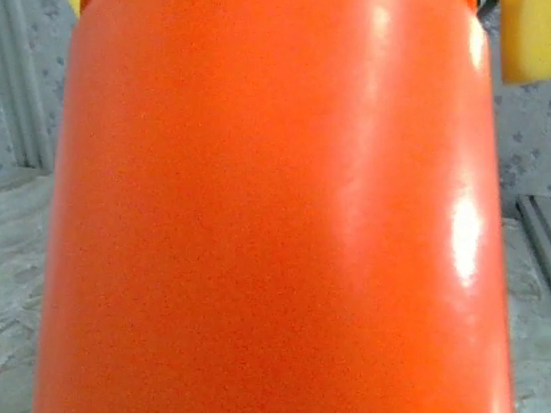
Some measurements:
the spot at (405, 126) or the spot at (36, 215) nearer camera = spot at (405, 126)
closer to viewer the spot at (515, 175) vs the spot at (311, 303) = spot at (311, 303)
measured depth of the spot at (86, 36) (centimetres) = 6.0
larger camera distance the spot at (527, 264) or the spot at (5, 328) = spot at (527, 264)
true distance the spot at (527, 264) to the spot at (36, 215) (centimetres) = 57.3
